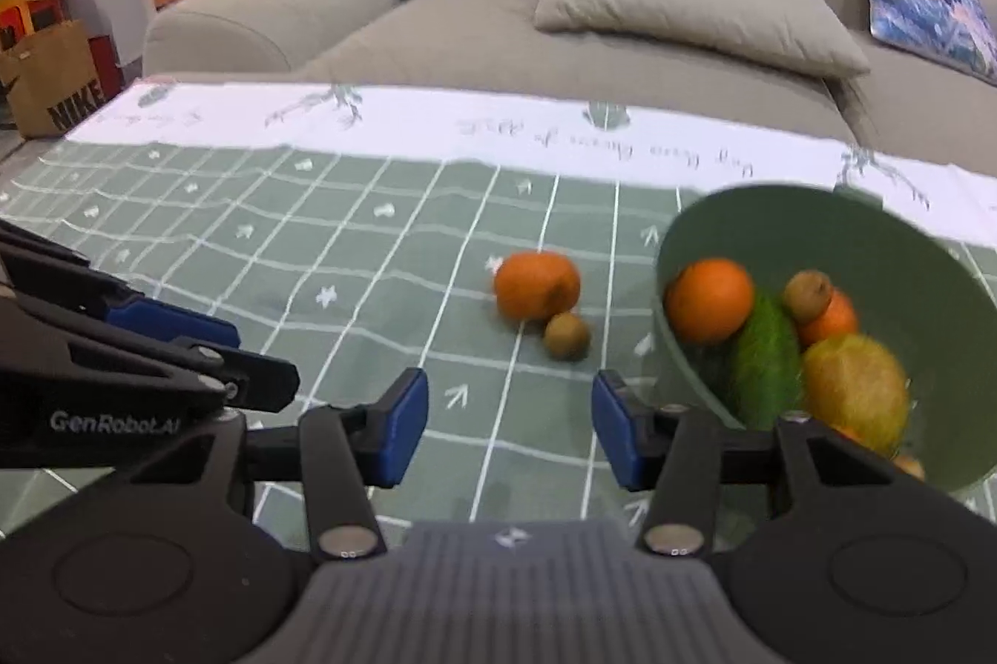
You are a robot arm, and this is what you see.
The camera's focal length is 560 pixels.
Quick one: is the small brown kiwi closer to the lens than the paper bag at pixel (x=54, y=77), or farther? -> Closer.
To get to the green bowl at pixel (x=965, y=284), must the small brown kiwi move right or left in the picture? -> Right.
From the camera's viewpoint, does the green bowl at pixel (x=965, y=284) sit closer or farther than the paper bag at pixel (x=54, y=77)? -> Closer.
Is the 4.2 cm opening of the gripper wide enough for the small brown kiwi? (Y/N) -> Y.
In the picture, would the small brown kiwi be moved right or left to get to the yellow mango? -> Right.
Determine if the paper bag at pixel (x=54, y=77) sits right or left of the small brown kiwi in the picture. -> Left.
